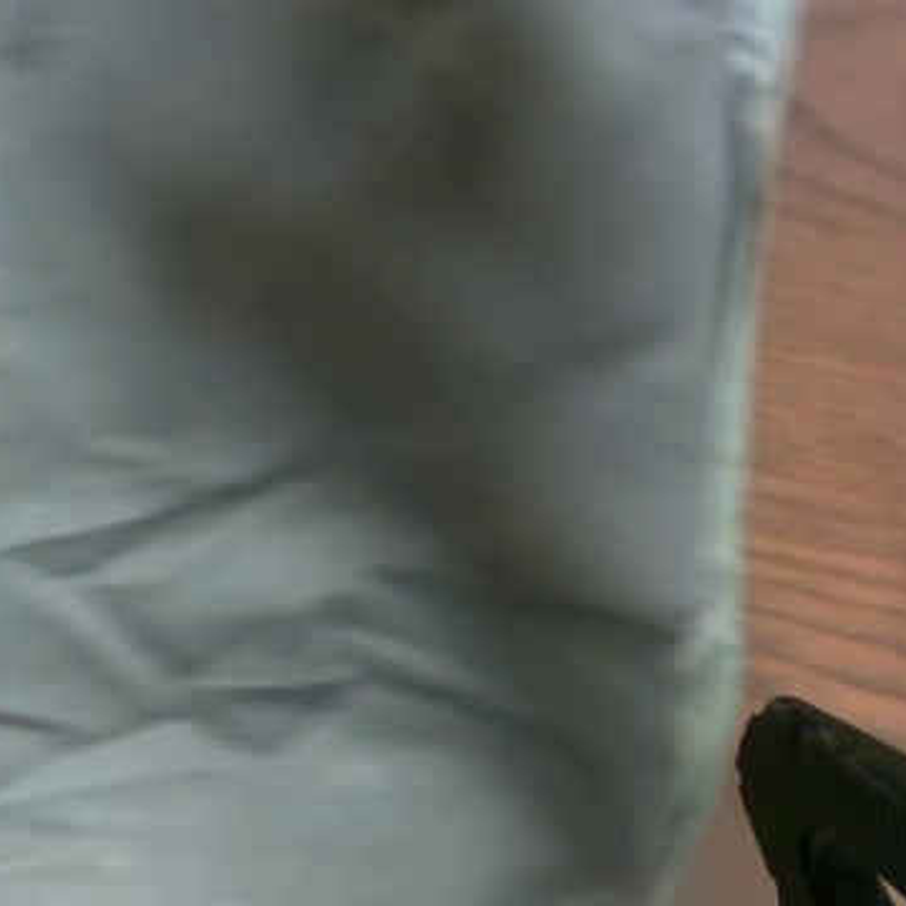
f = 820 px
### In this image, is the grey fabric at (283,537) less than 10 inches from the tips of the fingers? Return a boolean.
True

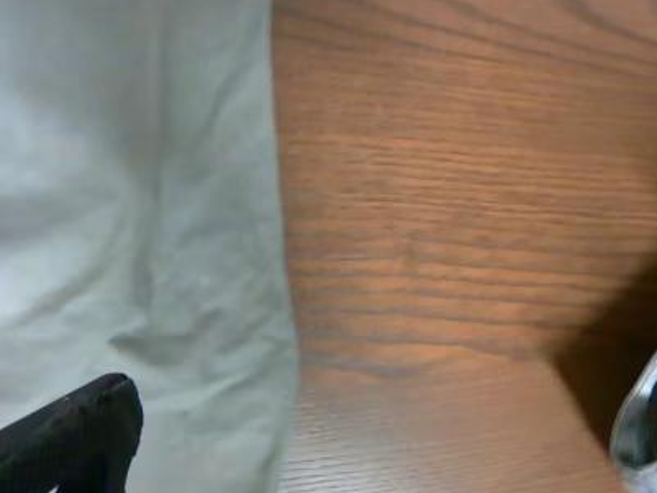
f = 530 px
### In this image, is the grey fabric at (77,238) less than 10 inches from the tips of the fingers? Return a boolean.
True

